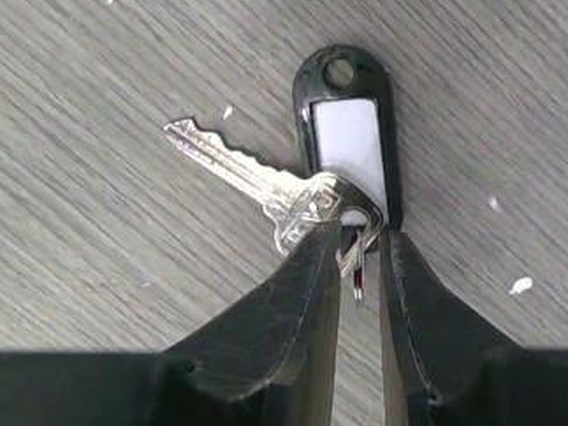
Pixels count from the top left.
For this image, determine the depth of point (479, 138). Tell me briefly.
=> From the lens, point (479, 138) is about 0.148 meters away.
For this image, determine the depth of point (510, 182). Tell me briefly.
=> From the lens, point (510, 182) is about 0.151 meters away.
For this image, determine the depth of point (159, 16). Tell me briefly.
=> From the lens, point (159, 16) is about 0.148 meters away.
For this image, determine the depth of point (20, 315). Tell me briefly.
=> From the lens, point (20, 315) is about 0.184 meters away.
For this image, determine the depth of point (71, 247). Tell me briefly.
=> From the lens, point (71, 247) is about 0.174 meters away.
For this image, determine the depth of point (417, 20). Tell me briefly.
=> From the lens, point (417, 20) is about 0.140 meters away.
